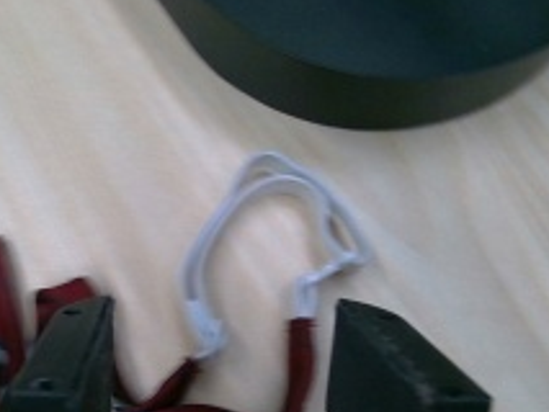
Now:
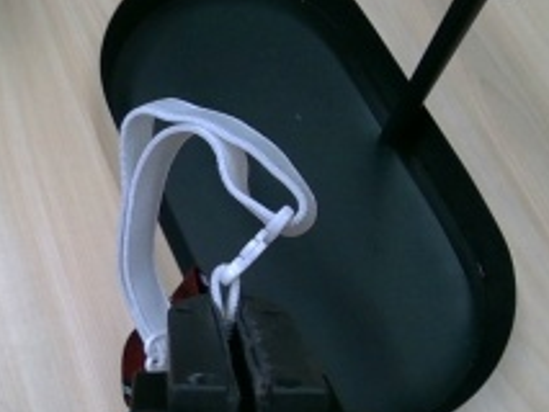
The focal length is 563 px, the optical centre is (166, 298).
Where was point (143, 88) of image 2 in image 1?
out of view
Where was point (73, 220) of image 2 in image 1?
out of view
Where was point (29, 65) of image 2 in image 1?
out of view
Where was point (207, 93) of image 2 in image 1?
out of view
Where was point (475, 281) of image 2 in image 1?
out of view
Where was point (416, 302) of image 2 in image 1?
out of view
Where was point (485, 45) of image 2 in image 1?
out of view
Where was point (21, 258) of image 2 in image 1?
out of view
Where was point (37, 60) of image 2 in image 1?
out of view
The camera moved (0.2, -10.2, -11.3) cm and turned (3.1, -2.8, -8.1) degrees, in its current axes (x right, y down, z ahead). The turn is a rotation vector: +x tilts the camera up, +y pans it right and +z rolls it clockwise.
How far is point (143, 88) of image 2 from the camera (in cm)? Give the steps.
Match in image 1: out of view, so can't triangulate
Estimated depth ~ 34.5 cm
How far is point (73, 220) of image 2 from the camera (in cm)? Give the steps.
Match in image 1: out of view, so can't triangulate
Estimated depth ~ 32.9 cm
